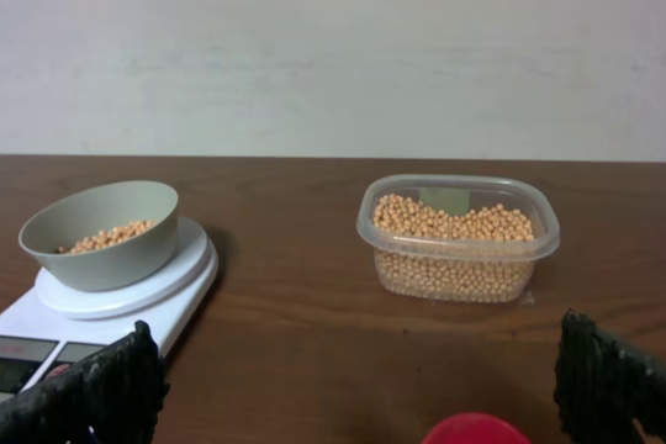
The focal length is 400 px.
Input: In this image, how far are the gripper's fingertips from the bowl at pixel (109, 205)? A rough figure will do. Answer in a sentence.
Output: From the end effector fingertips to the bowl at pixel (109, 205) it is 365 millimeters.
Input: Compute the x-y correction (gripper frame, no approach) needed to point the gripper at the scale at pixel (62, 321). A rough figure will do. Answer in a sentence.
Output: In the gripper's own frame, pointing the fingers straight at the scale at pixel (62, 321) calls for a shift of 231 millimeters to the left and 134 millimeters down.
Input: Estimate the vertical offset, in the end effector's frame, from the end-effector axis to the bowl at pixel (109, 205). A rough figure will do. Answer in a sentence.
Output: The gripper's vertical error to the bowl at pixel (109, 205), expressed in its own frame, is 73 millimeters down.
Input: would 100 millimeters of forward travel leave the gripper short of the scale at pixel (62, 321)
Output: yep
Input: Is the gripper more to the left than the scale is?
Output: nope
